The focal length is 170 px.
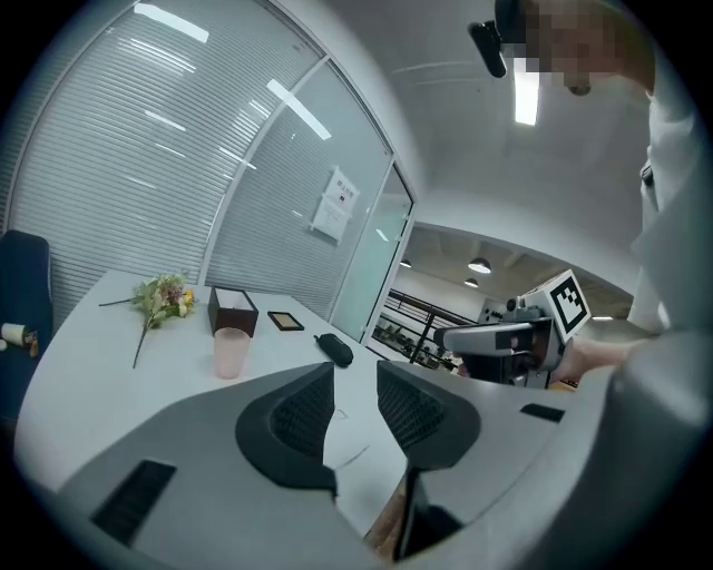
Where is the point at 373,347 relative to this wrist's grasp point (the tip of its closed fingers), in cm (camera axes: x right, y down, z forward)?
(27.2, 93.4, 231.4)

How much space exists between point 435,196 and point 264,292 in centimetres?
272.3

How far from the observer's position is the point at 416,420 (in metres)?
0.06

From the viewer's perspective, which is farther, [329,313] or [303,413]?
[329,313]

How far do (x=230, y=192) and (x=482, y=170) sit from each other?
10.771 feet

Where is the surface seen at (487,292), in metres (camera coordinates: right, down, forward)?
(3.879, 0.287, 4.193)

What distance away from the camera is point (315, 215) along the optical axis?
1.08 metres

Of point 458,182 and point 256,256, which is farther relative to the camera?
point 458,182

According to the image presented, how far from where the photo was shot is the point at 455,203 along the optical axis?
2.20m

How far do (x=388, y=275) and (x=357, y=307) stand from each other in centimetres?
68.9

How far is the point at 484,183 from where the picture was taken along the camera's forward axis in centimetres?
200.9

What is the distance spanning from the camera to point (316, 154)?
92.4 cm

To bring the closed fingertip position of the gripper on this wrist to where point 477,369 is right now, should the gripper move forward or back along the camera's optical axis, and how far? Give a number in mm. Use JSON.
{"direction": "forward", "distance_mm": 48}

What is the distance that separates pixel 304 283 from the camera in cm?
122.0

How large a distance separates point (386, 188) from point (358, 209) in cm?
65.2

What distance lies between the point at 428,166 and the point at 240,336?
123.91 inches

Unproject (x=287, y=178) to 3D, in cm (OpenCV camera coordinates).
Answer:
(-39.2, -60.8, 85.4)

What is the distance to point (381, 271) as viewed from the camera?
223.7 centimetres

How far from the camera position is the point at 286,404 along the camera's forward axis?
6.1 cm

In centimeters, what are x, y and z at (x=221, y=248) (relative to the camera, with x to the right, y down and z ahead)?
(-67.6, -17.0, 71.0)

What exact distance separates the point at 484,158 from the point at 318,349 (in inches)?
131.72

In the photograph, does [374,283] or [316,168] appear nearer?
[316,168]

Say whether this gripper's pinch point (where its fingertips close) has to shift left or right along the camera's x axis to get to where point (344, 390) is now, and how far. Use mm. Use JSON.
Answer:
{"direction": "left", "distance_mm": 37}

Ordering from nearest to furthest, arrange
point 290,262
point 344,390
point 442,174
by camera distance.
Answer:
point 344,390 → point 290,262 → point 442,174

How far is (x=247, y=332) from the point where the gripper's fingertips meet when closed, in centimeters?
51.4

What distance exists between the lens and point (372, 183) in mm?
1435

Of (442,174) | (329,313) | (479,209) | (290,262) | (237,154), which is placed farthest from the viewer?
(442,174)
